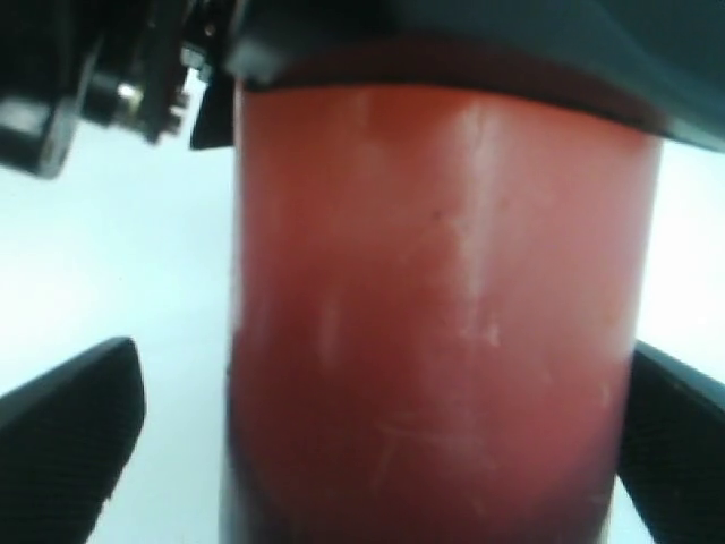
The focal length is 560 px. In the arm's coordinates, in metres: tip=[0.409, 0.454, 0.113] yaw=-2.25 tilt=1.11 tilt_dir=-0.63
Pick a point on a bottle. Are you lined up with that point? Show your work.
Bottle: at (443, 305)
Going straight down, the gripper lands at: (368, 405)
Gap right in the image ≈ 0.013 m
Gap up in the image ≈ -0.014 m, after correcting for the viewing angle (in raw pixels, the point is above the landing spot)
Image right, in the arm's axes = (cos(yaw), sin(yaw)) = (cos(-2.25), sin(-2.25)) = (-0.628, -0.778)
Image up, in the arm's axes = (-sin(yaw), cos(yaw)) = (0.778, -0.628)
Move = gap right × image right + gap up × image up = 0.013 × (-0.628, -0.778) + (-0.014) × (0.778, -0.628) = (-0.019, -0.001) m
New position = tip + move = (0.409, 0.454) + (-0.019, -0.001) = (0.390, 0.453) m
Distance to move = √((-0.019)² + (-0.001)²) = 0.019 m
Lined up (within 0.02 m)? 0.019 < 0.02, so yes
